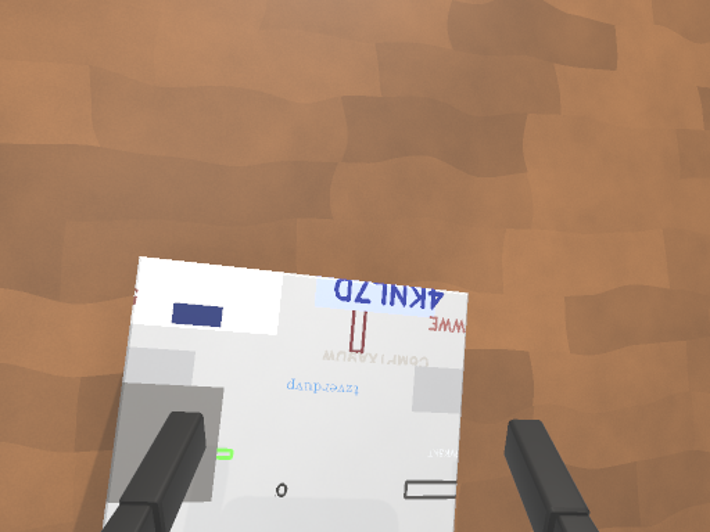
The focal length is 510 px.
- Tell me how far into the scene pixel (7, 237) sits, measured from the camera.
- 7.5 inches
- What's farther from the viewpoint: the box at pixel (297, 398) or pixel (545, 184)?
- Pixel (545, 184)
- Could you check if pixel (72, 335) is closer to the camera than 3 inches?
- No
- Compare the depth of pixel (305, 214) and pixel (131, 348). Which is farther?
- Pixel (305, 214)
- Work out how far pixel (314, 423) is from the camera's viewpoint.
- 6.6 inches
